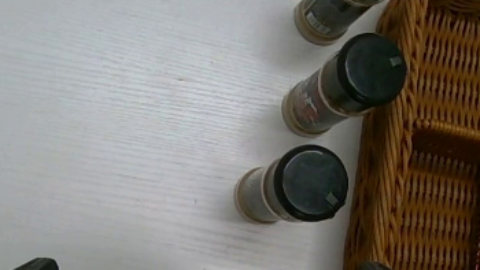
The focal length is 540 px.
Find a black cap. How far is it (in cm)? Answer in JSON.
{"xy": [309, 173], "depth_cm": 27.9}
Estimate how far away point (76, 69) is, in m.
0.363
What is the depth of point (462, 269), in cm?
40.5
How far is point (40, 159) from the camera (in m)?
0.356
